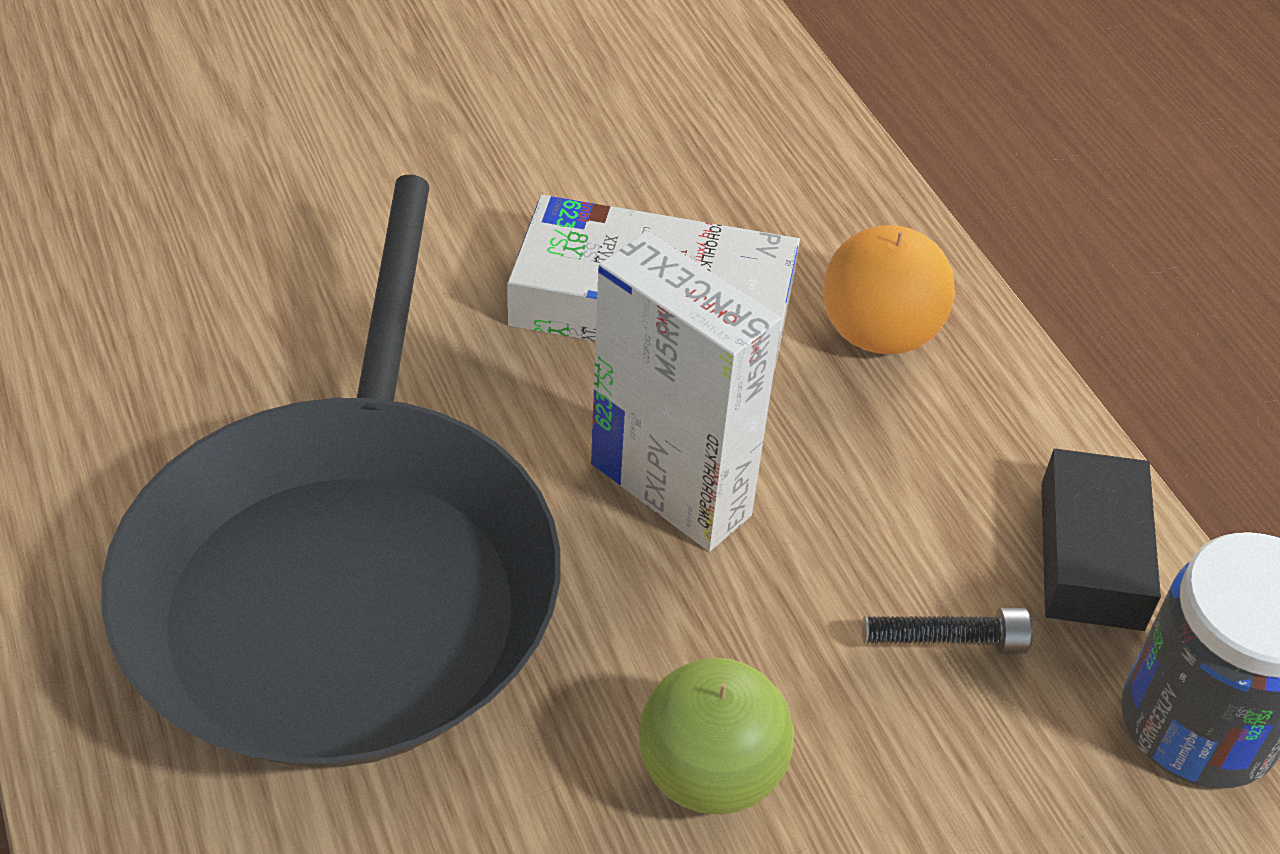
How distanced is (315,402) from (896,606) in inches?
13.78

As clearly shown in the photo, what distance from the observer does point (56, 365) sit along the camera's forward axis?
1.04m

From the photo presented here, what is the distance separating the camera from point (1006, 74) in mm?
2562

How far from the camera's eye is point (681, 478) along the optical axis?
0.95 meters

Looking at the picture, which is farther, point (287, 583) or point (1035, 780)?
point (287, 583)

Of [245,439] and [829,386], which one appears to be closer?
[245,439]

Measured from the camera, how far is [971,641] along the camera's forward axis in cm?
92.3

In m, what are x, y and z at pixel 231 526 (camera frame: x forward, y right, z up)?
(0.962, -0.232, -0.056)

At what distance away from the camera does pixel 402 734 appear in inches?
34.54

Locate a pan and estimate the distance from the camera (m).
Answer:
(334, 564), 0.947 m

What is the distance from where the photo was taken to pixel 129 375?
1.04m

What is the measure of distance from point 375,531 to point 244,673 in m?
0.11

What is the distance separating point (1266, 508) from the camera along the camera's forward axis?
2.01 m

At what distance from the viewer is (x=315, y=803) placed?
853 millimetres

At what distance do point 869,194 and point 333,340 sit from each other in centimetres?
38.8

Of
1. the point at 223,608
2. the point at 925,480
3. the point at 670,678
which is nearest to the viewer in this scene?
the point at 670,678

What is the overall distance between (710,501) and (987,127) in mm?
1675

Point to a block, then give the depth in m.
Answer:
(1099, 540), 0.947 m

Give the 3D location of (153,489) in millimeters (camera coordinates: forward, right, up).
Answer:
(928, -266, -34)
